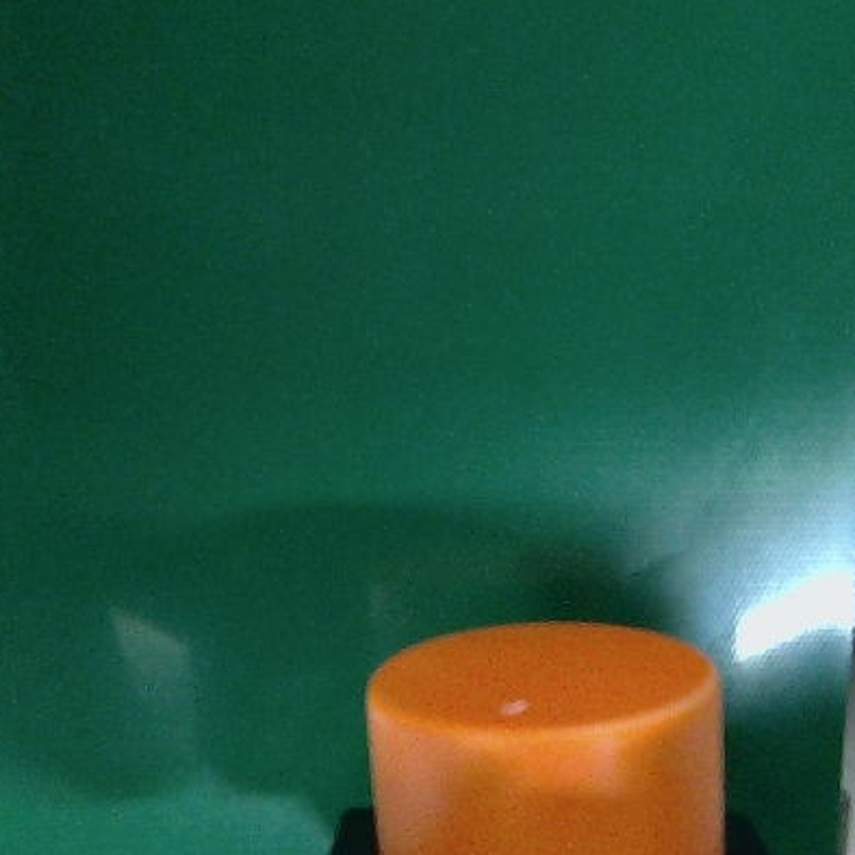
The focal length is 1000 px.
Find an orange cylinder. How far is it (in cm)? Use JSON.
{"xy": [545, 756], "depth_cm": 11.4}
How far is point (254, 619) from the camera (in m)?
0.161
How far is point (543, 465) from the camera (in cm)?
16.1
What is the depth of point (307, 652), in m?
0.162
